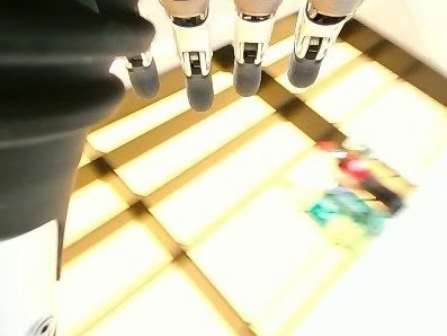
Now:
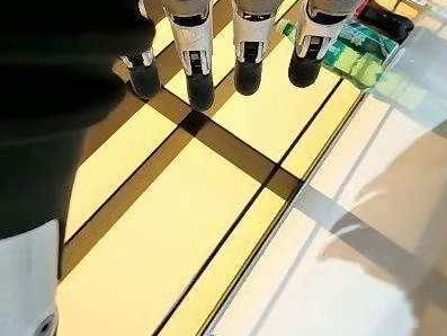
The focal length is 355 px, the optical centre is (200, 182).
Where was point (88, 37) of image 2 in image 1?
on the gripper
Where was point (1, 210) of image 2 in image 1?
on the gripper
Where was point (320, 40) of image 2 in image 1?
on the gripper
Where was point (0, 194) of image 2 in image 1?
on the gripper
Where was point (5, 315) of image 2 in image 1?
on the gripper
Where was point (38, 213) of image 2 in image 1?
on the gripper
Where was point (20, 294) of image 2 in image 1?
on the gripper
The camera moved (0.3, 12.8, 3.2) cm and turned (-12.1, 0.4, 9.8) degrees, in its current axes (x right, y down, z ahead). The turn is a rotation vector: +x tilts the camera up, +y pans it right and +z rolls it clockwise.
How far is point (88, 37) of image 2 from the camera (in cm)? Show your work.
Same point in image 1: it moves with the camera, so can't triangulate
Estimated depth: about 4.5 cm
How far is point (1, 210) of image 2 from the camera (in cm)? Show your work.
Same point in image 1: it moves with the camera, so can't triangulate
Estimated depth: about 5.0 cm
